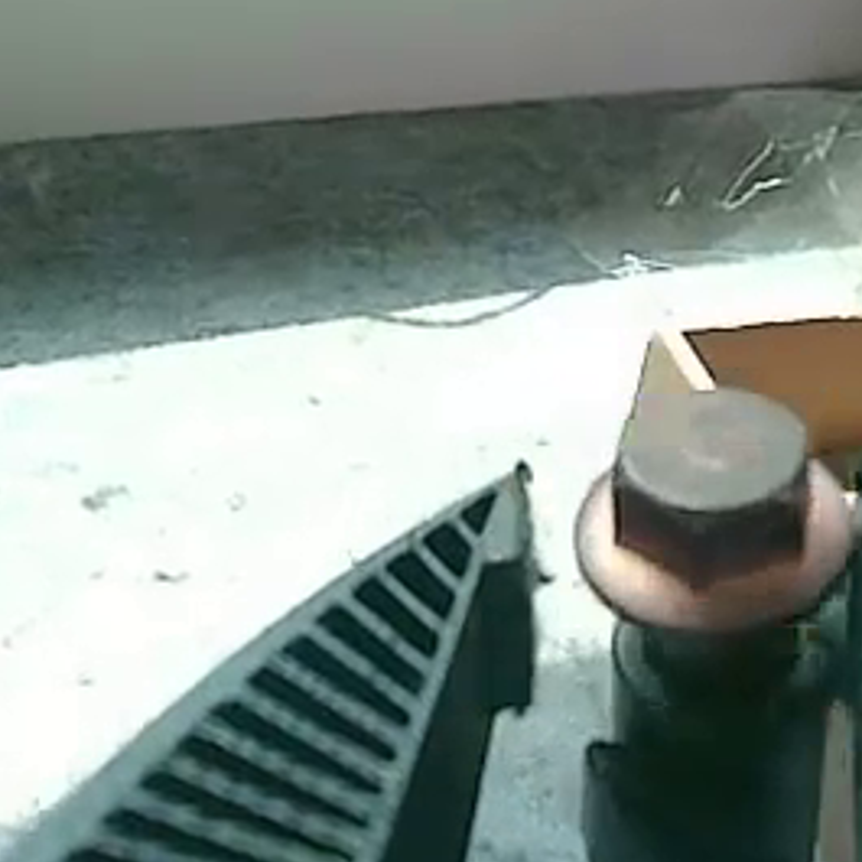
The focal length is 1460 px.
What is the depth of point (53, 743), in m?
0.282
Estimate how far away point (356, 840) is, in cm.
9.1
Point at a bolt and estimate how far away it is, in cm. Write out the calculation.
Position in the image: (710, 476)
Edges: (613, 489), (808, 489)
Apparent span = 808 - 613 = 195 px
Real span ≈ 1.6 cm
Distance = focal length × real span / apparent span = 1460 × 1.6 / 195 = 12.0 cm
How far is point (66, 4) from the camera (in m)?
0.456
